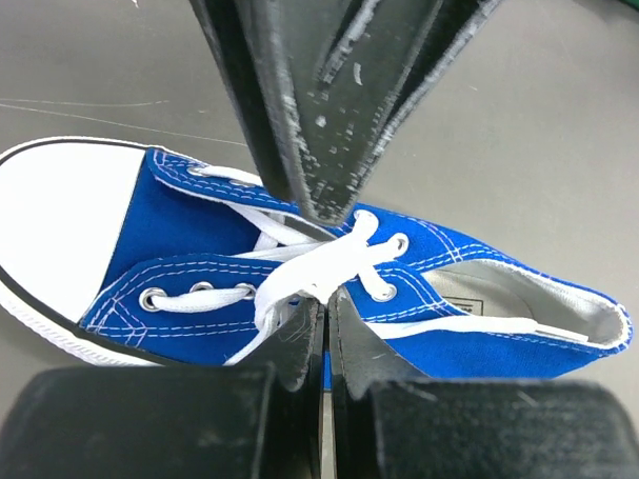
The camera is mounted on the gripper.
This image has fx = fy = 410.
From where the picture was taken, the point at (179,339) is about 15.3 cm away.
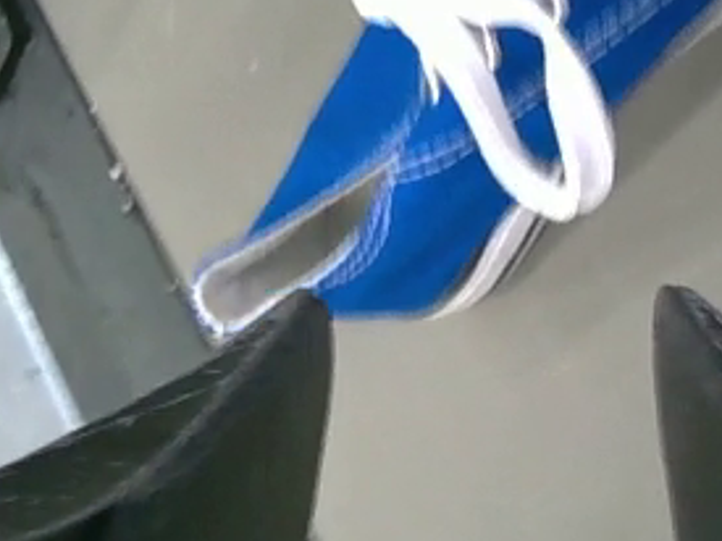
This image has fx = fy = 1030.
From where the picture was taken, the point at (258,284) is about 27.9 cm away.
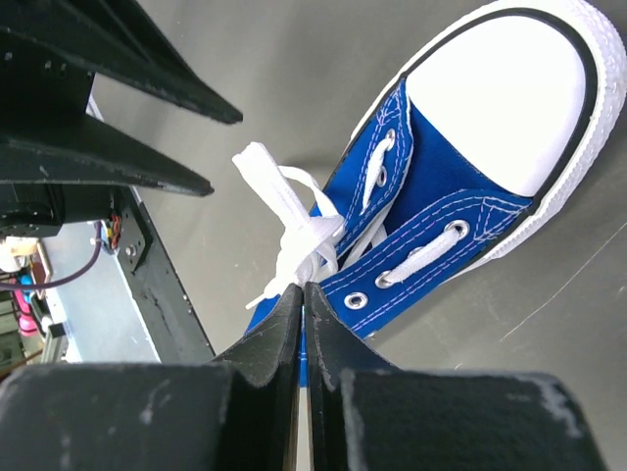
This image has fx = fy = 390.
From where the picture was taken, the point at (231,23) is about 28.2 cm away.
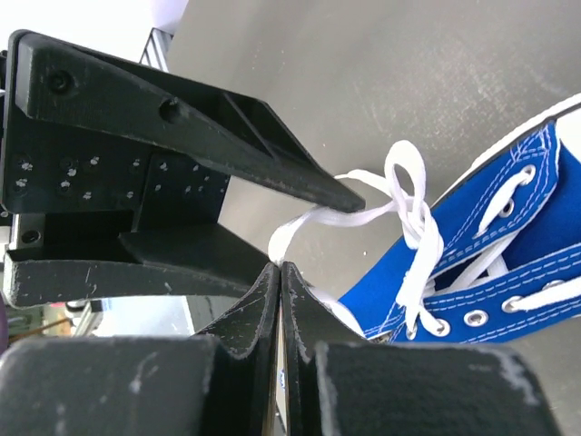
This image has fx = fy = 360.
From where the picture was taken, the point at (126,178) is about 15.0 cm away.
